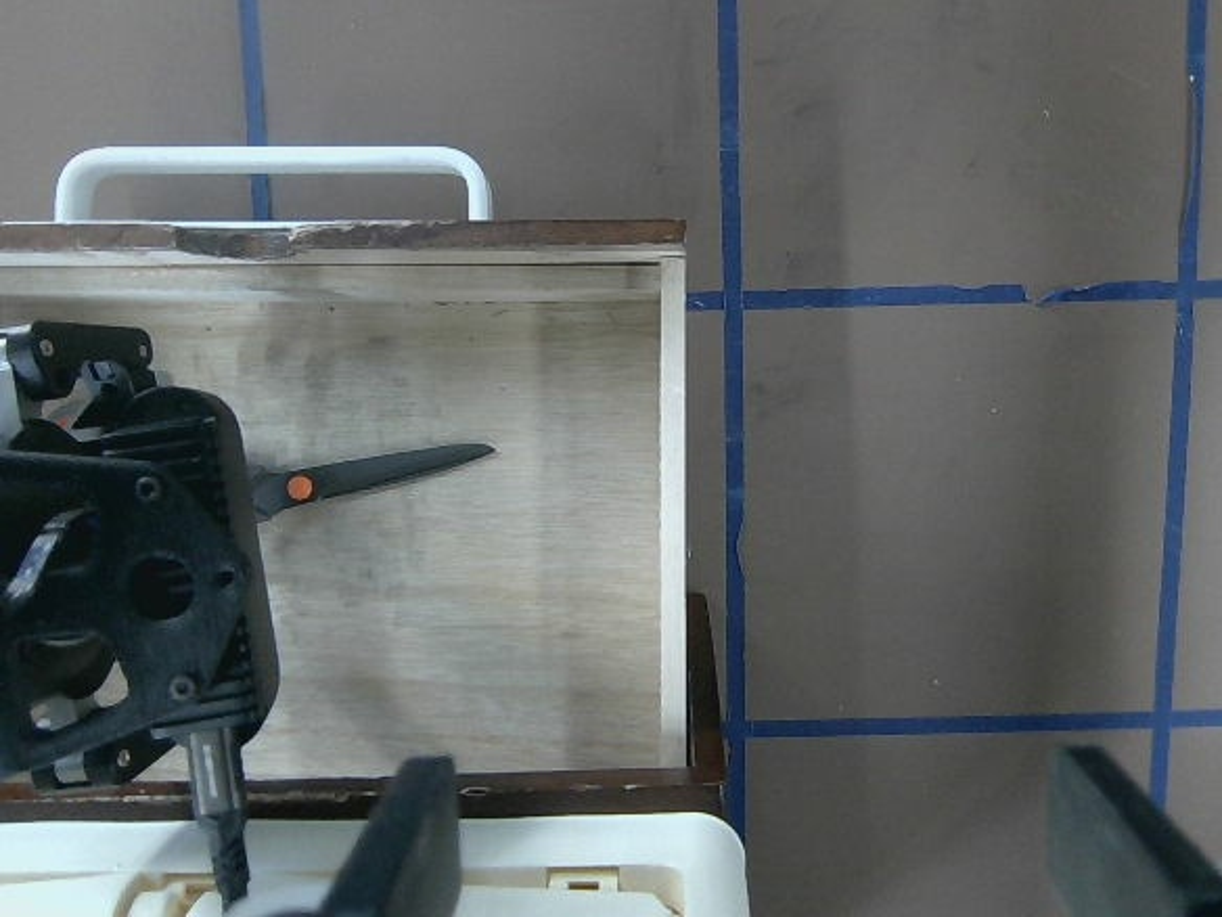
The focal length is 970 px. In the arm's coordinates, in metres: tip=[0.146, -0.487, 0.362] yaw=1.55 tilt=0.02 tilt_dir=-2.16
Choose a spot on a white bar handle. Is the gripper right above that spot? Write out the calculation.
White bar handle: at (95, 164)
Spot straight below the gripper: (707, 466)
Gap right in the image ~ -0.234 m
Gap up in the image ~ 0.139 m
Image right, in the arm's axes = (cos(yaw), sin(yaw)) = (cos(1.55), sin(1.55)) = (0.021, 1.000)
Image up, in the arm's axes = (-sin(yaw), cos(yaw)) = (-1.000, 0.021)
Move = gap right * image right + gap up * image up = -0.234 * (0.021, 1.000) + 0.139 * (-1.000, 0.021) = (-0.144, -0.231) m
Target = tip + move = (0.146, -0.487) + (-0.144, -0.231) = (0.002, -0.718) m
Distance to move = sqrt((-0.144)**2 + (-0.231)**2) = 0.272 m
Lined up (within 0.02 m)? 0.272 >= 0.02, so no
